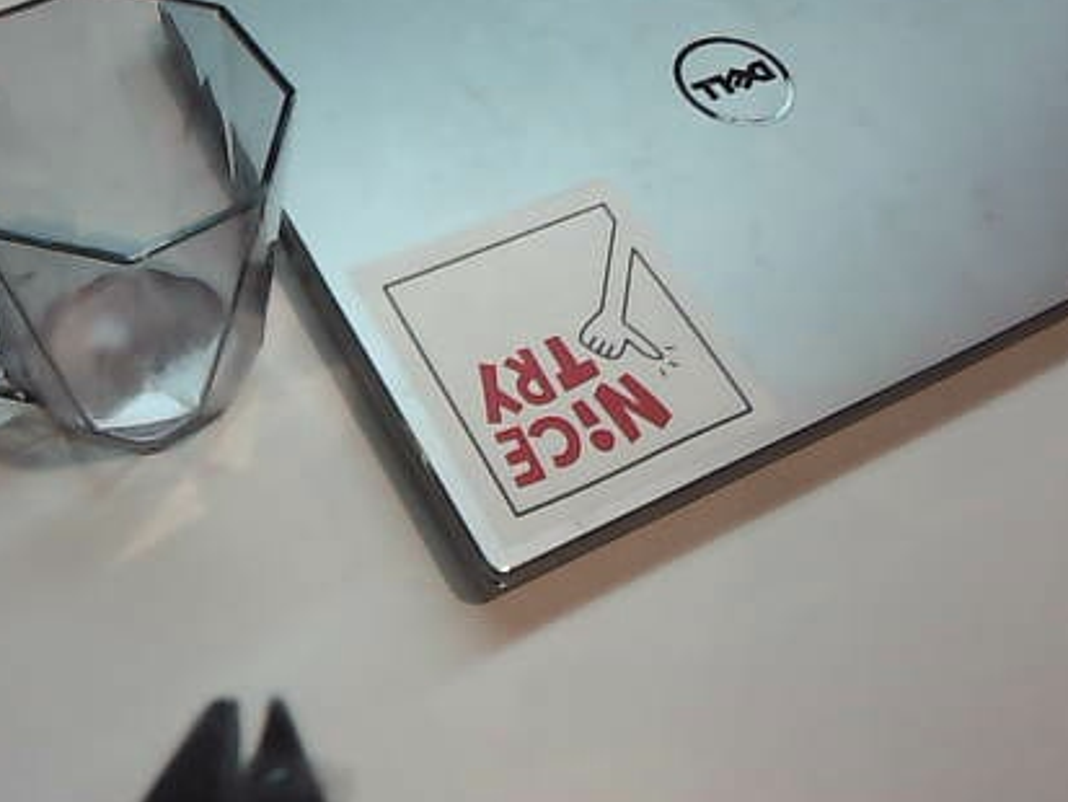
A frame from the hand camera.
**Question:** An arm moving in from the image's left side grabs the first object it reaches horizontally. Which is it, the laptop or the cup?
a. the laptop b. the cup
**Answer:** b

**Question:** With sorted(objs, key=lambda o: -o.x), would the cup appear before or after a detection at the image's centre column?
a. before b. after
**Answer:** b

